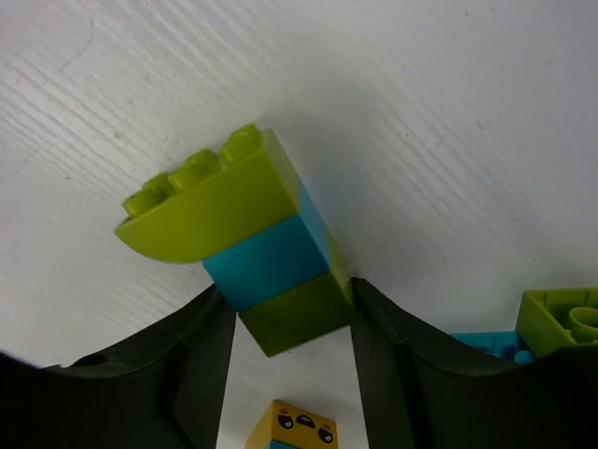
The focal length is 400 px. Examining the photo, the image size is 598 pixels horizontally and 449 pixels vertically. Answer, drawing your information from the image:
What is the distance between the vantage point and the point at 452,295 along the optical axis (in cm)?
15.1

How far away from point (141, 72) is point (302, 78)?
0.157 feet

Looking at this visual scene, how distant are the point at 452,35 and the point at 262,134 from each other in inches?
2.42

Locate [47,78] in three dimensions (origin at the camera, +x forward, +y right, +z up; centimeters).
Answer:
(11.9, -7.6, 4.4)

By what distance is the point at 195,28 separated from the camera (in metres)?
0.114

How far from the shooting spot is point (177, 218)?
0.102 m

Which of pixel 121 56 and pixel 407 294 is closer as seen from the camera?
pixel 121 56

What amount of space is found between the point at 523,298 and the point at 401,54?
0.100m

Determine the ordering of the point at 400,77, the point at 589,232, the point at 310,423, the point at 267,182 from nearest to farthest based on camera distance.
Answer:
the point at 267,182 → the point at 400,77 → the point at 589,232 → the point at 310,423

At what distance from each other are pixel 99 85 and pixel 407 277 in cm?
12.1

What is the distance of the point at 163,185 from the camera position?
4.33 inches

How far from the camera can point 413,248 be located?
14.3cm

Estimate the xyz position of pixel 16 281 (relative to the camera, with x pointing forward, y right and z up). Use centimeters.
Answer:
(14.8, -10.7, -2.2)

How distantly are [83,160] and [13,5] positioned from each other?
46 millimetres

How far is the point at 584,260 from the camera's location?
14.5cm

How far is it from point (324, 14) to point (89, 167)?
8.8 centimetres

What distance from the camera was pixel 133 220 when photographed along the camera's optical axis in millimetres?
102

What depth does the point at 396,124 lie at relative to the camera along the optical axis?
0.126m

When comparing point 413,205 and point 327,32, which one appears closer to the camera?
point 327,32

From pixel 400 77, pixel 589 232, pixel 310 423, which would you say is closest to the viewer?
pixel 400 77

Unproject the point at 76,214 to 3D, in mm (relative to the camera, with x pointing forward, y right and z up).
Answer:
(137, -77, 4)

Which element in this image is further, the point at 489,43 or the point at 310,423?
the point at 310,423

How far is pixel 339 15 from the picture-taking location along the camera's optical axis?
11.3cm
